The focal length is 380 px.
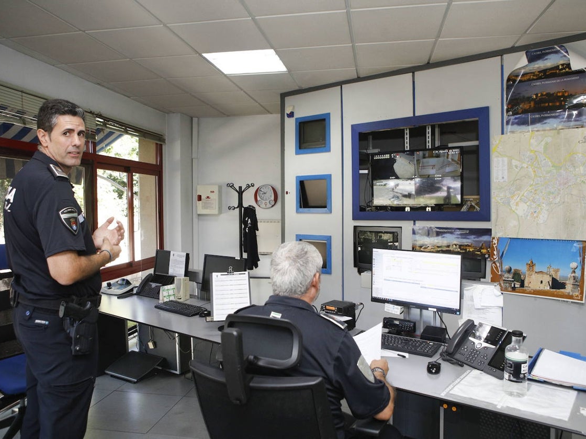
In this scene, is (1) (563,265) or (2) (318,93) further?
(2) (318,93)

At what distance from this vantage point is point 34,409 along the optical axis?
5.62 ft

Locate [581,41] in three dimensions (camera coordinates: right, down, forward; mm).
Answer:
(2313, -1429, 3047)

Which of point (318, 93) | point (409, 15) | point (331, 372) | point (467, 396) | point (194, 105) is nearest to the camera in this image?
point (331, 372)

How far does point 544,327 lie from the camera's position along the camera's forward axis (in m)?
3.16

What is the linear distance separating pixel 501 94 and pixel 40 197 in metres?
3.54

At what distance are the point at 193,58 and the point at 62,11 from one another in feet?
3.69

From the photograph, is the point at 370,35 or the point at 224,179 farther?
the point at 224,179

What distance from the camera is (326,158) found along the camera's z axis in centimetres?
428

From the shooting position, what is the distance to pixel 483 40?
10.4 feet

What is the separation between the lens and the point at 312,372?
3.99 ft

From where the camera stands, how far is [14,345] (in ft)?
7.76

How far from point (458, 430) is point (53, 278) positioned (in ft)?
6.54

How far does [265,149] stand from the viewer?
18.6 ft

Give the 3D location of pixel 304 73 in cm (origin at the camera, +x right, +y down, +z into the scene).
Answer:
(12, -153, 397)

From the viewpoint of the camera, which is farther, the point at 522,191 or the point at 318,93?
the point at 318,93

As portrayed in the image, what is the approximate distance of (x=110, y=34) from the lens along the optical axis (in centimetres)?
308

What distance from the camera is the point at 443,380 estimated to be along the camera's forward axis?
67.4 inches

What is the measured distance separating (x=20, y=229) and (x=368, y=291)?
3232mm

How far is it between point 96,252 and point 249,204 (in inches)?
157

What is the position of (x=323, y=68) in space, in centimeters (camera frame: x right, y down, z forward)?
(30, -153, 381)

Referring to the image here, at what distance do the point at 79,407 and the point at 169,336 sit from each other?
191 cm

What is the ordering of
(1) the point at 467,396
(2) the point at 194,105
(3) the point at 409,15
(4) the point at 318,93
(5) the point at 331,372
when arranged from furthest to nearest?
(2) the point at 194,105
(4) the point at 318,93
(3) the point at 409,15
(1) the point at 467,396
(5) the point at 331,372
